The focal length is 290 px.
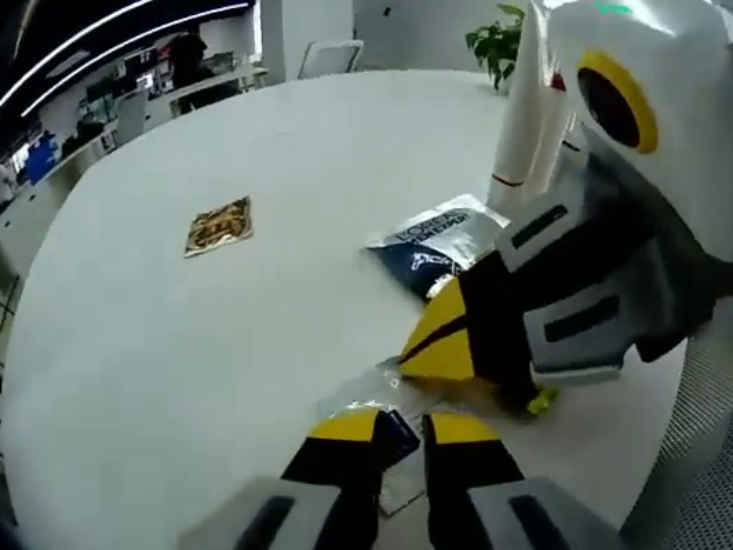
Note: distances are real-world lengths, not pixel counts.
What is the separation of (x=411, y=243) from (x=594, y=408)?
162 mm

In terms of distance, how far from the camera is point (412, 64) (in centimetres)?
245.6

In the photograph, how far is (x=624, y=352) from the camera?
0.056 metres

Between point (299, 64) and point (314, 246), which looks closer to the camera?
point (314, 246)

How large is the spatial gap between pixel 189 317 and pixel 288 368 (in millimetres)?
84

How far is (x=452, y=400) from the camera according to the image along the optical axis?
12.8 centimetres

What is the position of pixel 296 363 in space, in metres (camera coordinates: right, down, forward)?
(-0.037, 0.046, 0.146)

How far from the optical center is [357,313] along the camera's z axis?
16.8cm

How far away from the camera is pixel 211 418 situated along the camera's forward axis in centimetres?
12.3

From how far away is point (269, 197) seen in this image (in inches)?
10.35

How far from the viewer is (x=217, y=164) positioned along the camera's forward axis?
0.340m

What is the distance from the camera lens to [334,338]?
0.156 m

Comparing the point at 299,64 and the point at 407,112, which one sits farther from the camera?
the point at 299,64

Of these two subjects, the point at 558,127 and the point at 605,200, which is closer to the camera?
the point at 605,200

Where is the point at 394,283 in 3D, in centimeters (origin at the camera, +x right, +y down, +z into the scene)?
(1.8, 0.5, 18.2)

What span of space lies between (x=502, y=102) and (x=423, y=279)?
0.707 m

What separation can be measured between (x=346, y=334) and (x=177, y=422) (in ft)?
0.368
